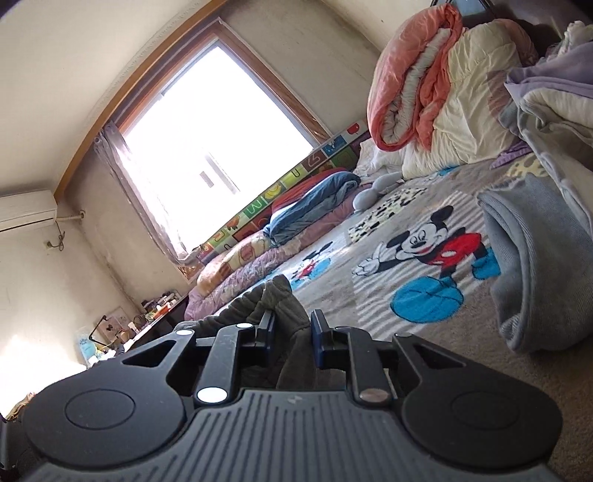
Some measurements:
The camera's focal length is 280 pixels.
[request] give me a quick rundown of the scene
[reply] It's a tilted view of a bedroom with cartoon-print bedding spread out and piles of folded blankets and clothes around it. A bright wood-framed window is on the back wall, with a white wall unit and a cluttered surface off to the left. Black gripper jaws fill the bottom of the frame.
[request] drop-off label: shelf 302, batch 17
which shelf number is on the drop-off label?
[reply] shelf 302
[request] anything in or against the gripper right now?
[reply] A bunched dark grey cloth is right at the jaws, though it's not clear whether it's firmly gripped.
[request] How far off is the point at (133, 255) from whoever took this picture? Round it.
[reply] Around 7 feet.
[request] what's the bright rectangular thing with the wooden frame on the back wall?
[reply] It's a window with strong daylight coming through it.
